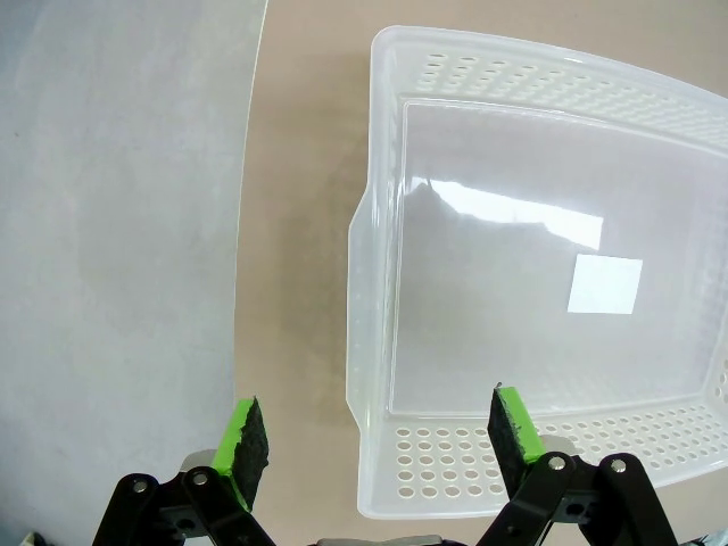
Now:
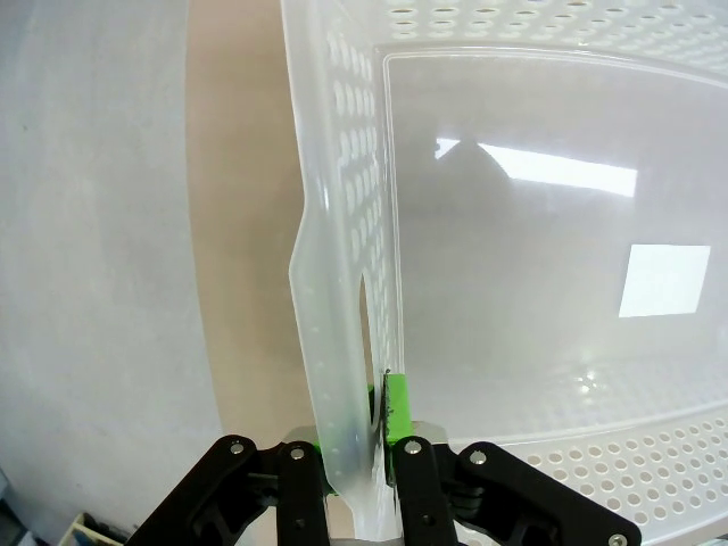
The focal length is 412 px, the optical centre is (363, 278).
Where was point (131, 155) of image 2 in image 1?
[118, 177]
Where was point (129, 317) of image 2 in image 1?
[98, 337]
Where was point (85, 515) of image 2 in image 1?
[35, 535]
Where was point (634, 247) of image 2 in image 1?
[579, 256]
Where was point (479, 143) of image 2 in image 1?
[467, 175]
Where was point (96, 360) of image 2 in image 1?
[60, 377]
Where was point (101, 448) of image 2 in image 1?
[57, 468]
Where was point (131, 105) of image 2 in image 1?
[124, 128]
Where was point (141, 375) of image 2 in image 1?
[105, 397]
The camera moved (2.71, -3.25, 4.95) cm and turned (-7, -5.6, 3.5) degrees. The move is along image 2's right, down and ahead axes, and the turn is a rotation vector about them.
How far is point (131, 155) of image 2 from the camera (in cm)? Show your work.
Match in image 1: (118, 177)
Lens distortion: too large to triangulate
Estimated depth ≈ 103.3 cm
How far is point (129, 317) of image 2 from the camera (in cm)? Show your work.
Match in image 1: (98, 337)
Lens distortion: too large to triangulate
Estimated depth ≈ 125.3 cm
